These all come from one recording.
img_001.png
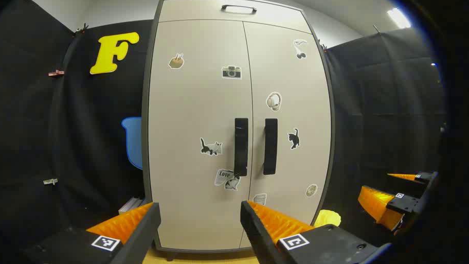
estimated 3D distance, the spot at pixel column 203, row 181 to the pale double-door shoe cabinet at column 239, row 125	17.7 cm
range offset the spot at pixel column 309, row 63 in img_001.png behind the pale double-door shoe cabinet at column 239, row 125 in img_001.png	6.8 cm
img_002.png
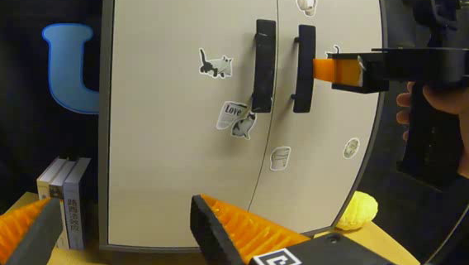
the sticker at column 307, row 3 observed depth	39.2 cm
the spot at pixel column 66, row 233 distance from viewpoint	51.1 cm
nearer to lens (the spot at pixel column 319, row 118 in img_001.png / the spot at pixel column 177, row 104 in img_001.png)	the spot at pixel column 177, row 104 in img_001.png
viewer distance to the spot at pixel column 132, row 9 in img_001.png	65.8 cm
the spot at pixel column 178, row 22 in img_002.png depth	34.4 cm
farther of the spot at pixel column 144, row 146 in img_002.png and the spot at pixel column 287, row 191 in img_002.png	the spot at pixel column 287, row 191 in img_002.png
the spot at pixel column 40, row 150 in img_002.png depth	69.5 cm
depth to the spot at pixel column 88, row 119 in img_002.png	71.1 cm
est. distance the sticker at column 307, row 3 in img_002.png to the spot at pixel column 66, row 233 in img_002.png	74.3 cm
